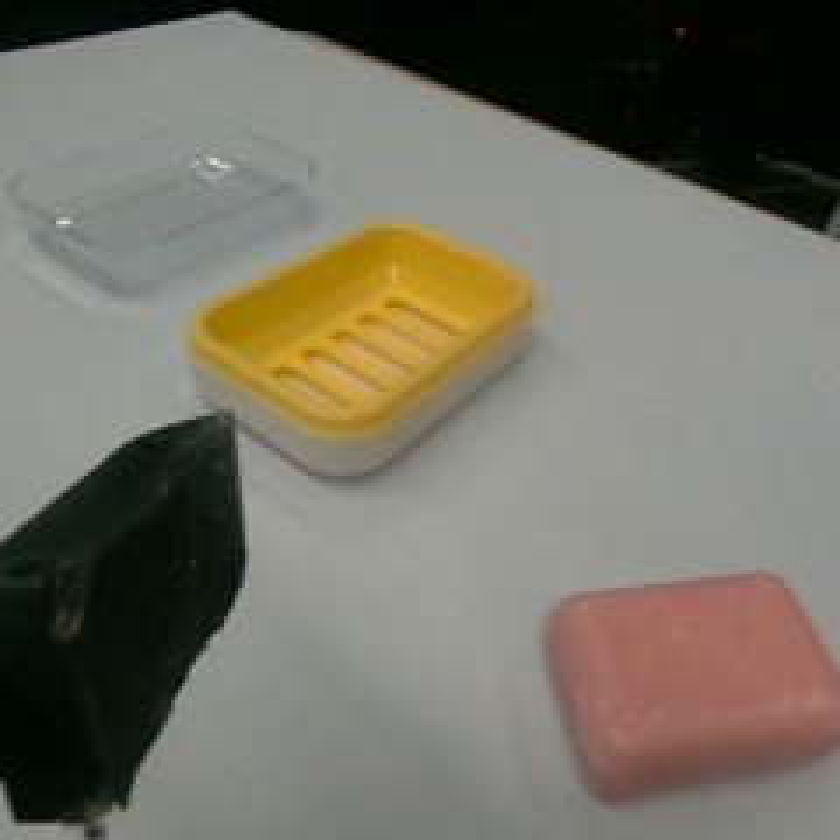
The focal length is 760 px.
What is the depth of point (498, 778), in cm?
20.9
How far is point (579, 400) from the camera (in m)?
0.331
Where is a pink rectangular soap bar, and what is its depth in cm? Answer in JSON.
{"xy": [698, 684], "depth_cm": 20.5}
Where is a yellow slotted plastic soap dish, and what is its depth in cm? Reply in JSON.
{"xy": [355, 337], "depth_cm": 33.0}
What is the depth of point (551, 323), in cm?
37.2
